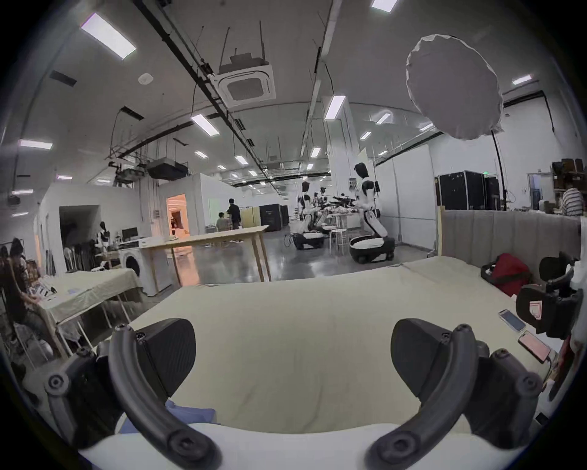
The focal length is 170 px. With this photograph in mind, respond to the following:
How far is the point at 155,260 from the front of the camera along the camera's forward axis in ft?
6.506

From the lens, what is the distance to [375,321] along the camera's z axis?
541 millimetres

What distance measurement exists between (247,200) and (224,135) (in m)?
3.310

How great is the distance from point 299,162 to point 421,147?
6976 millimetres

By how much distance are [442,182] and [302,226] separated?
147.22 inches

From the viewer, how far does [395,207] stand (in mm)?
3151

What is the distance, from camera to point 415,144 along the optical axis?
256.24 inches

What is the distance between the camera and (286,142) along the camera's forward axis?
25.577 ft

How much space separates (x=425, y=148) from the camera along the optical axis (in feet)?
6.588

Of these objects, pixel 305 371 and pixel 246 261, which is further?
pixel 246 261

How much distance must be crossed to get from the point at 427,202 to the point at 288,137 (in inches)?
279.66

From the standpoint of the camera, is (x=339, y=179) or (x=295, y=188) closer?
(x=339, y=179)

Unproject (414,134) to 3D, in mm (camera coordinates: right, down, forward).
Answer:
(6147, -5132, 6455)

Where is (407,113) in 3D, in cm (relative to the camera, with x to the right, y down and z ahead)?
(509.9, -550.9, 543.7)

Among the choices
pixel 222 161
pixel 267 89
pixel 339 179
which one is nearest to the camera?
pixel 267 89

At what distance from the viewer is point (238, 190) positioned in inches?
334.34

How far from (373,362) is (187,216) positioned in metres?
7.645

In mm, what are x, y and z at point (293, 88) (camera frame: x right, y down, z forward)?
(-3, -4677, 4240)

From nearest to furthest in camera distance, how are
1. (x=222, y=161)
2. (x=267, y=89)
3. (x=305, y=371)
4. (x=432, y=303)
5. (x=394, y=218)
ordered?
(x=305, y=371) < (x=432, y=303) < (x=267, y=89) < (x=394, y=218) < (x=222, y=161)

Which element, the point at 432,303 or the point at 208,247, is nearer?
the point at 432,303

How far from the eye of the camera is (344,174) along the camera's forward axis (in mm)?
5607

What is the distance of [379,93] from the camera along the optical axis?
438.2 centimetres

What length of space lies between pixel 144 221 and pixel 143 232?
0.465m
